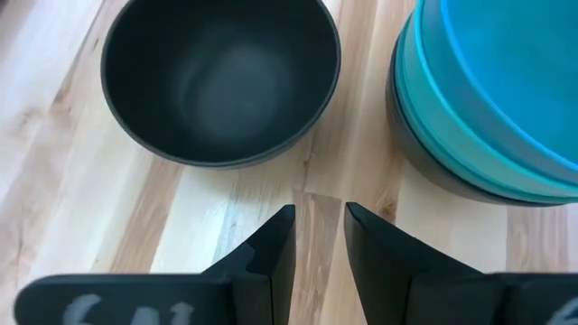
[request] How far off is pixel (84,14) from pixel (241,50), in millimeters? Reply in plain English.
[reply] The actual distance between pixel (241,50) and pixel (84,14) is close to 167 millimeters.
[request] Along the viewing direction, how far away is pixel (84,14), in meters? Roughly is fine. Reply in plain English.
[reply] Pixel (84,14) appears at a camera distance of 0.28 meters.
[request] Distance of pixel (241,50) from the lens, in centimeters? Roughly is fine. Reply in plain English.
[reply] From where the picture was taken, pixel (241,50) is about 25 centimeters away.
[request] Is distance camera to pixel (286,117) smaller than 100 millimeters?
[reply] No
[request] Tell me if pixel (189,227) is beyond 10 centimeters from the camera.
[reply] Yes
